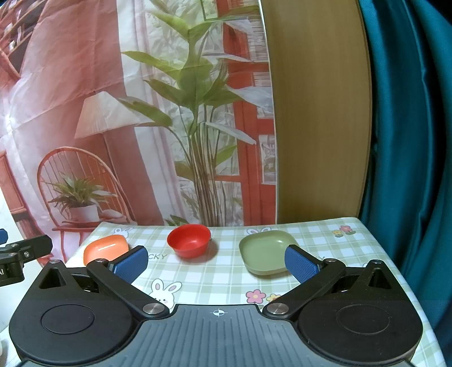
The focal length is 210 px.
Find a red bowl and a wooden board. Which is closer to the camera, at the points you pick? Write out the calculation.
Red bowl: pixel (189, 240), depth ≈ 61.0 cm
Wooden board: pixel (316, 40), depth ≈ 43.0 cm
Compare the depths: 43.0 < 61.0
Closer to the camera: wooden board
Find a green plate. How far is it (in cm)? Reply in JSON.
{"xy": [262, 250], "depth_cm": 54.7}
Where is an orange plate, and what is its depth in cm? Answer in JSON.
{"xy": [109, 247], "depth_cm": 59.5}
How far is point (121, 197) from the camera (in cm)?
71.4
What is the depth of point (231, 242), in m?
0.604
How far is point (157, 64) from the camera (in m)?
0.477
